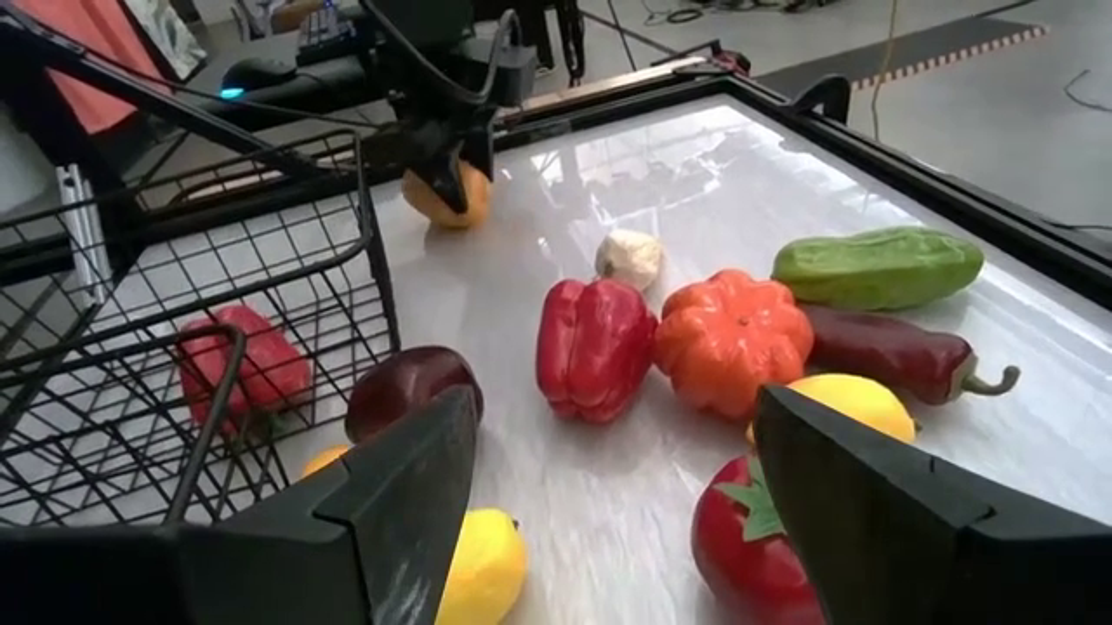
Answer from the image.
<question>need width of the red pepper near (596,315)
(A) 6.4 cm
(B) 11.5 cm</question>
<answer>A</answer>
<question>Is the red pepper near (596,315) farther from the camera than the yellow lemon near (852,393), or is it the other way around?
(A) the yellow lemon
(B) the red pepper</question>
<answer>B</answer>
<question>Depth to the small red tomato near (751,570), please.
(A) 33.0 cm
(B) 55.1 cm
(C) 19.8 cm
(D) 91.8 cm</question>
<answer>C</answer>
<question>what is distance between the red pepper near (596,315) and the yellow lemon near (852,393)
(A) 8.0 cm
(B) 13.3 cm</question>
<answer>B</answer>
